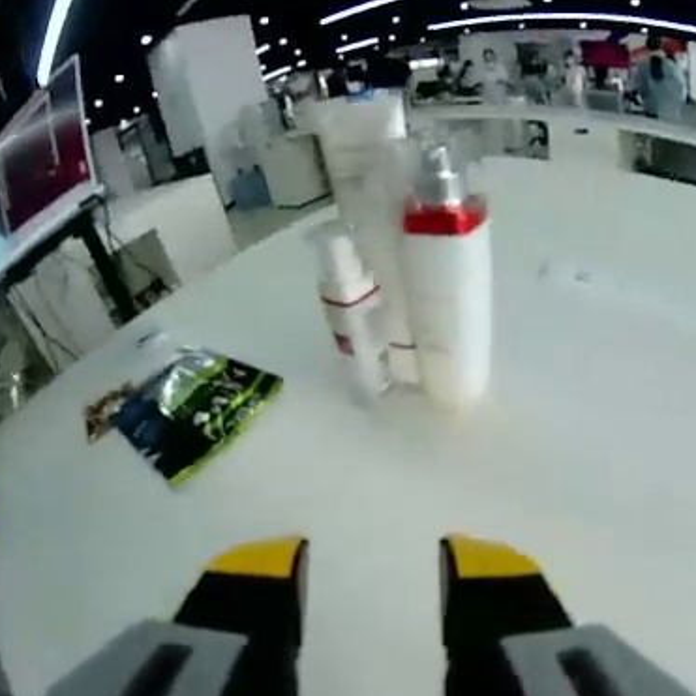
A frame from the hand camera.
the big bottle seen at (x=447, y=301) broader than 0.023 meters yes
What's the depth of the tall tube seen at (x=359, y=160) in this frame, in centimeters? 18.8
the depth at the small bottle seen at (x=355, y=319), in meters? 0.221
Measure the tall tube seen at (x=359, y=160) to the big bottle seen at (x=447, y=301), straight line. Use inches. 3.5
